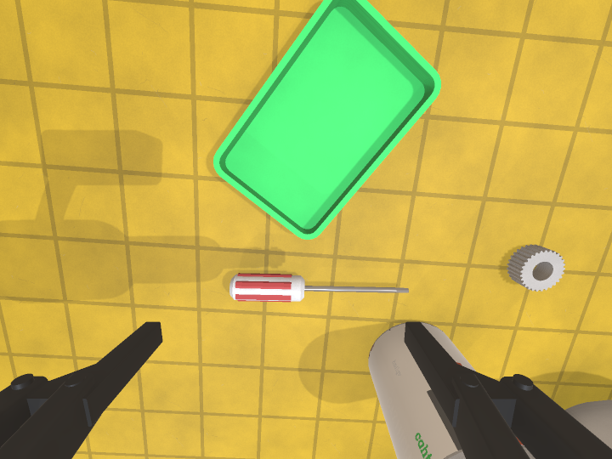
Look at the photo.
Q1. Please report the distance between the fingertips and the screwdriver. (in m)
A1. approximately 0.09 m

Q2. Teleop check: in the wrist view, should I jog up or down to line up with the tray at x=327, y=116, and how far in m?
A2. up: 0.10 m

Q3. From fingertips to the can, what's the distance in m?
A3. approximately 0.11 m

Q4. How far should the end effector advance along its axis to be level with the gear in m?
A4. approximately 0.10 m

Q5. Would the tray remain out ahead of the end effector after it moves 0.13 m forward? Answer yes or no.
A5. no

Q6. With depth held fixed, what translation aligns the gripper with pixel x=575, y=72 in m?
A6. right: 0.19 m and up: 0.13 m

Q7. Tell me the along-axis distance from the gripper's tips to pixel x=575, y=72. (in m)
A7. approximately 0.10 m

